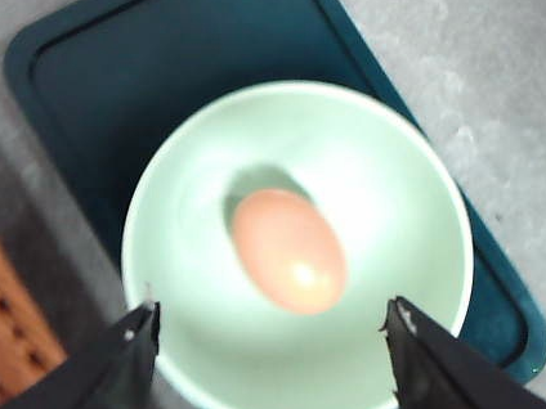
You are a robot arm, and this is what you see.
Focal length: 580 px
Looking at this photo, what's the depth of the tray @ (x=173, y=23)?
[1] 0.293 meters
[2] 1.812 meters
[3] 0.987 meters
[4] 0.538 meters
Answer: [1]
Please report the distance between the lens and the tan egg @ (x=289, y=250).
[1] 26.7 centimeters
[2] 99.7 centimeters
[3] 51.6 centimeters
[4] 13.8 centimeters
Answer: [1]
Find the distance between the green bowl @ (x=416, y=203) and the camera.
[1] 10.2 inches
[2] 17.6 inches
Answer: [1]
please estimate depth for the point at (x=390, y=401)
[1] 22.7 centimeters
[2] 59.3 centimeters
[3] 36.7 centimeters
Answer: [1]
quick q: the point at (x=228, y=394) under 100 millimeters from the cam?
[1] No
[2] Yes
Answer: [1]
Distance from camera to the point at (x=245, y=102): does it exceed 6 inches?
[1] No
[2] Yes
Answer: [2]
